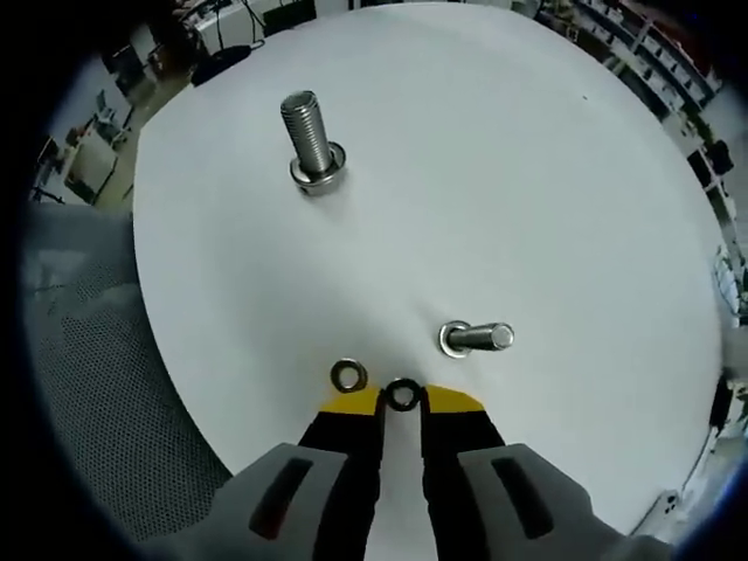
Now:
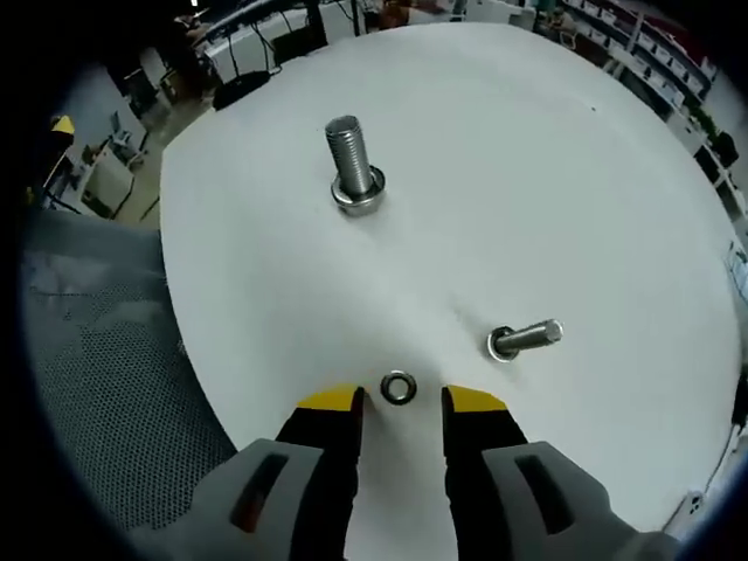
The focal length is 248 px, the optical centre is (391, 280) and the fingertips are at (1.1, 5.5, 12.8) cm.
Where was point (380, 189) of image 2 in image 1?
[339, 167]
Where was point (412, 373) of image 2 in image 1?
[364, 363]
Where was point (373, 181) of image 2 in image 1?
[332, 159]
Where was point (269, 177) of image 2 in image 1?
[235, 154]
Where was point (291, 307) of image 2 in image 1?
[248, 292]
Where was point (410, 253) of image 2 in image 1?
[367, 236]
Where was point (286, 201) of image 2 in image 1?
[249, 180]
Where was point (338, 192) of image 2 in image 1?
[297, 170]
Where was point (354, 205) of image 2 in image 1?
[313, 184]
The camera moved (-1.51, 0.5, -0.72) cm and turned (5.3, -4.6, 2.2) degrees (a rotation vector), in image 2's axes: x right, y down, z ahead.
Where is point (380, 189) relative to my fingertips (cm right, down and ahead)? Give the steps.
In image 1: (339, 167)
Lens distortion: too large to triangulate
Depth by eye ~ 15.3 cm
Right of the camera ~ -0.7 cm
Down from the camera ~ -5.9 cm
Offset = (right, down, depth) - fingertips = (-0.7, -5.9, 15.3) - (1.1, 5.5, 12.8) = (-1.8, -11.4, 2.5) cm
Between the fingers? no
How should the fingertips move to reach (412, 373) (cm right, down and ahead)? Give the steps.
In image 1: (364, 363)
Lens distortion: too large to triangulate
Depth by eye ~ 13.1 cm
Right of the camera ~ 1.2 cm
Down from the camera ~ 5.2 cm
Offset = (right, down, depth) - fingertips = (1.2, 5.2, 13.1) - (1.1, 5.5, 12.8) = (0.1, -0.3, 0.3) cm
Between the fingers? yes
